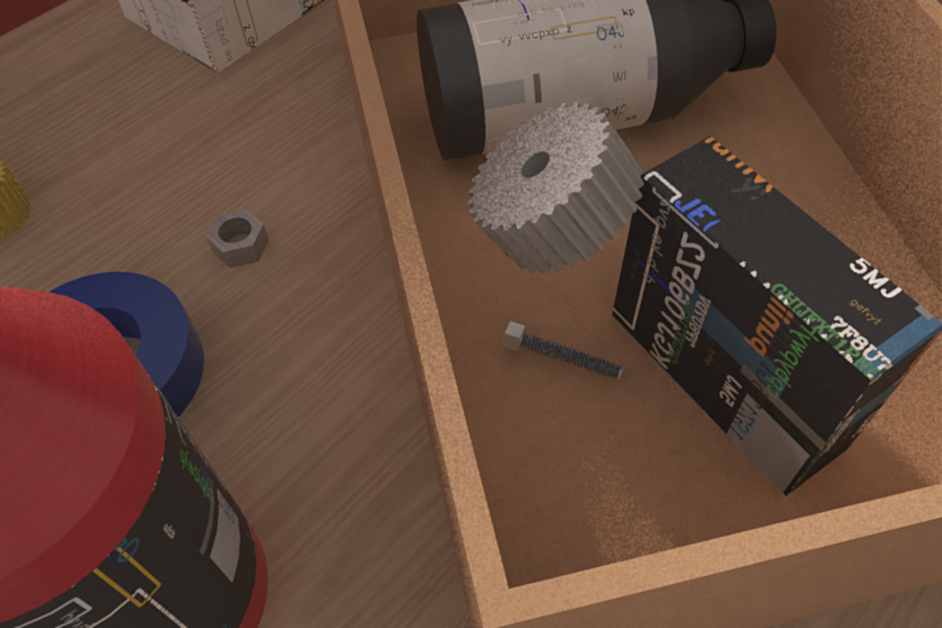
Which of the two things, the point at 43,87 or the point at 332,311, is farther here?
the point at 43,87

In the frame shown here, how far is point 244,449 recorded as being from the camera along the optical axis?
0.276 metres

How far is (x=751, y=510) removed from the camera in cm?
25.6

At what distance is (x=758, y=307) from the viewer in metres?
0.223

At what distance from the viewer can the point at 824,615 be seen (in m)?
0.241

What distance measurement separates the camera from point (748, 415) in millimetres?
253

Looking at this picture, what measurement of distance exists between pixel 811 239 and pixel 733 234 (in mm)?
21

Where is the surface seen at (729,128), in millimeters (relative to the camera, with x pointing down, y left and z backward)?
(-80, -111, -353)

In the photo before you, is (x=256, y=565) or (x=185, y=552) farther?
(x=256, y=565)

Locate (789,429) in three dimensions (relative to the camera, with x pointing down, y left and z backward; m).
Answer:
(0.033, -0.092, -0.238)

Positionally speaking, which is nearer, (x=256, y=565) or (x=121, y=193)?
(x=256, y=565)

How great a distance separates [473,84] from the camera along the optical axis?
30.2 cm

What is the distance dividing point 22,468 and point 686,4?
0.897 feet

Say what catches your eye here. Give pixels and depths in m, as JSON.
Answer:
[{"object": "bolt", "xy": [556, 350], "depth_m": 0.283}, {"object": "gear", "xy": [561, 194], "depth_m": 0.221}]

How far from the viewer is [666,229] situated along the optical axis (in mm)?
241

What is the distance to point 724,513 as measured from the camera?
0.256 meters

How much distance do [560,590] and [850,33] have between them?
25.9cm

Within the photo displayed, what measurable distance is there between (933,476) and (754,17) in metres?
0.185
